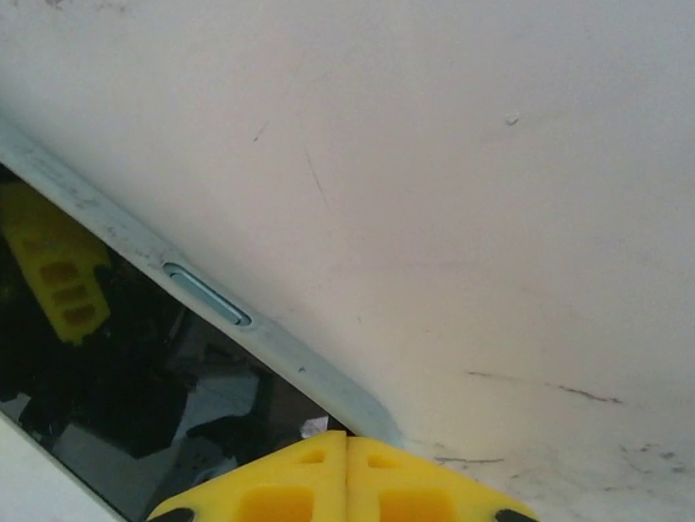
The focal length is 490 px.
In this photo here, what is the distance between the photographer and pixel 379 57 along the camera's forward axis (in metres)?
0.080

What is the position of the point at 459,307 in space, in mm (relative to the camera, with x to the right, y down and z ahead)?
(20, 8, 86)

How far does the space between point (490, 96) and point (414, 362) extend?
0.049m

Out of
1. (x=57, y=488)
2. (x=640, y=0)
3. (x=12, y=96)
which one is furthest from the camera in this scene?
(x=57, y=488)

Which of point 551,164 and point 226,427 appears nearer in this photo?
point 551,164

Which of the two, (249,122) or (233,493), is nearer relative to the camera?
(233,493)

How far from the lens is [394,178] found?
8.4 centimetres

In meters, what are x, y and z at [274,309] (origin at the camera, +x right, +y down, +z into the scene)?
(-0.015, 0.010, 0.101)

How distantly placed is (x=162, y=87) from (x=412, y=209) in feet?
0.182

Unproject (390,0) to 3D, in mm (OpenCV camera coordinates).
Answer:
(7, -41, 77)

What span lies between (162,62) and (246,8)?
2.1cm

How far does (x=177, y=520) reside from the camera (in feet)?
0.199

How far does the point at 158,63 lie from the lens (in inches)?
3.74

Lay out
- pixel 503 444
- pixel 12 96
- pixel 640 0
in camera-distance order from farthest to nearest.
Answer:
pixel 12 96, pixel 503 444, pixel 640 0

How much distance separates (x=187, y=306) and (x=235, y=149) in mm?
34

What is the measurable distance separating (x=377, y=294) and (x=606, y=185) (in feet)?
0.137

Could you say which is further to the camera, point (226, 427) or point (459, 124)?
point (226, 427)

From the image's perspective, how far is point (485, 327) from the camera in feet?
0.280

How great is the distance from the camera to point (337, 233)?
0.091 m

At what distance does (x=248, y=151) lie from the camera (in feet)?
0.305

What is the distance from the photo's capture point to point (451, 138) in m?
0.079

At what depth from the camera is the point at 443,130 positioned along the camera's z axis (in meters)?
0.079

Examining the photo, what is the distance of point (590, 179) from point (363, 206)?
0.037 metres
